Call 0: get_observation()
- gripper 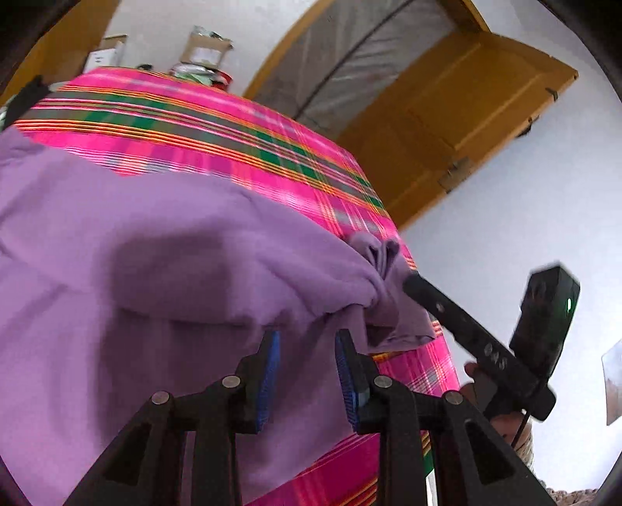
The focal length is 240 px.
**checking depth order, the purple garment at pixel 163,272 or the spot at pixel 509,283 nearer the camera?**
The purple garment at pixel 163,272

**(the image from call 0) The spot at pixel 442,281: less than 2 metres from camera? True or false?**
True

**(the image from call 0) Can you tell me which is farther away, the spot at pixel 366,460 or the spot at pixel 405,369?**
The spot at pixel 405,369

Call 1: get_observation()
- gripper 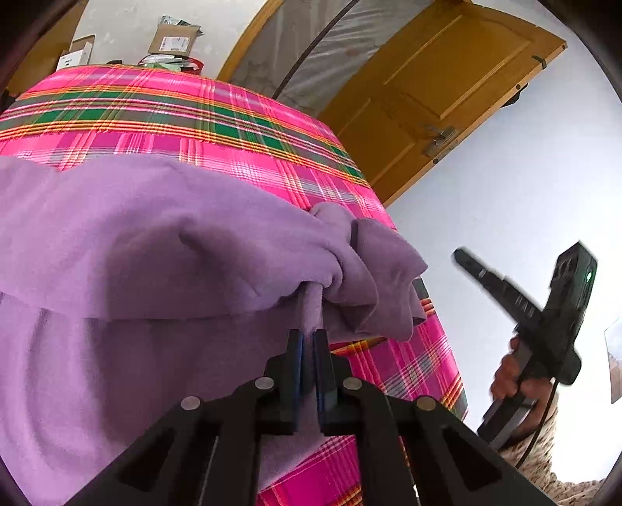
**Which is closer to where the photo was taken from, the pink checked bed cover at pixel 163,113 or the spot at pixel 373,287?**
The spot at pixel 373,287

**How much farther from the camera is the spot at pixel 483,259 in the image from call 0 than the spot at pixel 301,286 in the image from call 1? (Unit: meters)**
0.768 metres

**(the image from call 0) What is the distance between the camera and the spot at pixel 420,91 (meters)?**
Roughly 1.012 metres

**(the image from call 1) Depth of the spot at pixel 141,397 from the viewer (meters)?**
Roughly 0.092 metres

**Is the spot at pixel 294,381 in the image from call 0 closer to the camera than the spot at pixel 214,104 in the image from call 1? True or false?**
True

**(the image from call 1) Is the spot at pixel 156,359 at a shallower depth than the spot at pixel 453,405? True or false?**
True

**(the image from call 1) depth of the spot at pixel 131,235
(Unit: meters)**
Roughly 0.109 metres

